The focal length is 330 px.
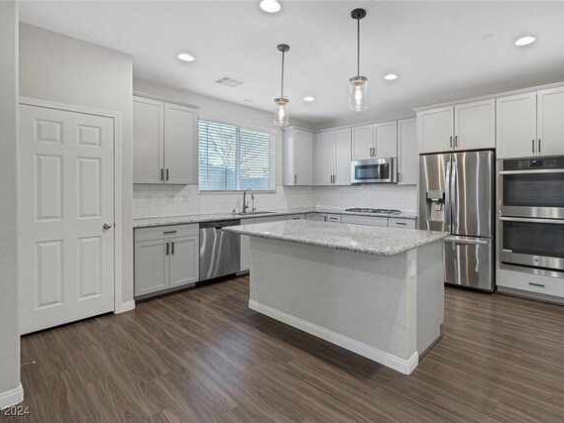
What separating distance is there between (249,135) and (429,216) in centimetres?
319

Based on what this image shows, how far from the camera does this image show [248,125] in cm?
557

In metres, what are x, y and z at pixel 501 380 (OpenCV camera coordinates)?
(1.49, 1.15, 2.19)

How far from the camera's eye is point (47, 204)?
302 centimetres

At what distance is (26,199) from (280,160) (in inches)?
157

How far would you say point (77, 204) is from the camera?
3206 millimetres

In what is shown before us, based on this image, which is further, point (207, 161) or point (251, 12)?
point (207, 161)

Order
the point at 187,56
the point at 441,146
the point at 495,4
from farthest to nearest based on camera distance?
the point at 441,146, the point at 187,56, the point at 495,4

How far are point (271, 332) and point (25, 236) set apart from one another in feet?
7.60

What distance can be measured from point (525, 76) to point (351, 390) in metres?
4.18

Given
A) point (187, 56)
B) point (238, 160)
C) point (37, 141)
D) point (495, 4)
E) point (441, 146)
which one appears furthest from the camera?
point (238, 160)

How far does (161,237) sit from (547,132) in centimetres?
462

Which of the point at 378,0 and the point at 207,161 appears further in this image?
the point at 207,161

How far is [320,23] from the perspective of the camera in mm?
2796

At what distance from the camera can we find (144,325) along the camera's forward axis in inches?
126

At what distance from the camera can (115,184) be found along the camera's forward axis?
345 centimetres

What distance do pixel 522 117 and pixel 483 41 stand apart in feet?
4.30

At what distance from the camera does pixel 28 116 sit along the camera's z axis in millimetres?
2901

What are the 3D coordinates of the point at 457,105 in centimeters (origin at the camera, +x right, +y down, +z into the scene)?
(232, -140, 425)

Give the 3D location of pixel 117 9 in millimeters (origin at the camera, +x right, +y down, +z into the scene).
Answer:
(-1314, -1619, 2665)

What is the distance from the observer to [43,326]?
10.0ft

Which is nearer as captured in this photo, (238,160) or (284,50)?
(284,50)

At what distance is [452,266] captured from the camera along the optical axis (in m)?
4.25
